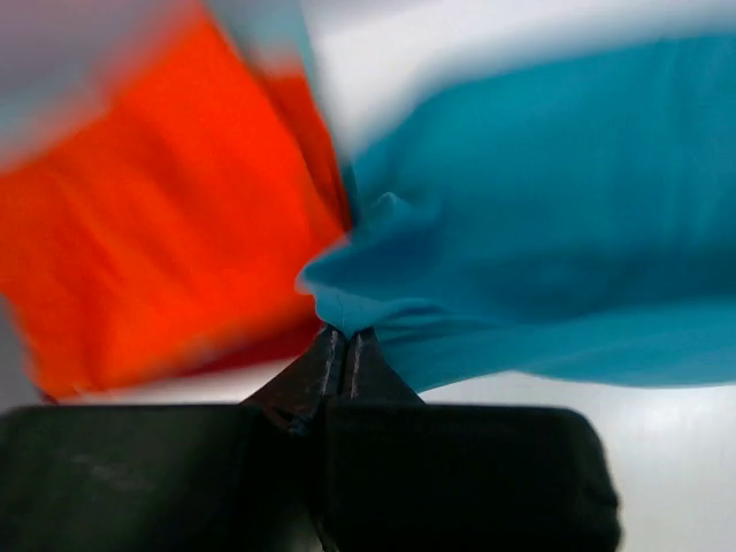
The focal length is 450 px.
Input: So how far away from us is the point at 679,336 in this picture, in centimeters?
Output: 30.4 centimeters.
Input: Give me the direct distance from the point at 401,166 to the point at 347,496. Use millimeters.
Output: 329 millimeters.
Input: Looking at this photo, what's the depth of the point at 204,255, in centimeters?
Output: 26.7 centimeters.
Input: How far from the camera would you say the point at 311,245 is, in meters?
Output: 0.268 meters.
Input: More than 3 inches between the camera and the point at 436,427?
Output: No.
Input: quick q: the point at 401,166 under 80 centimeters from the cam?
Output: Yes.
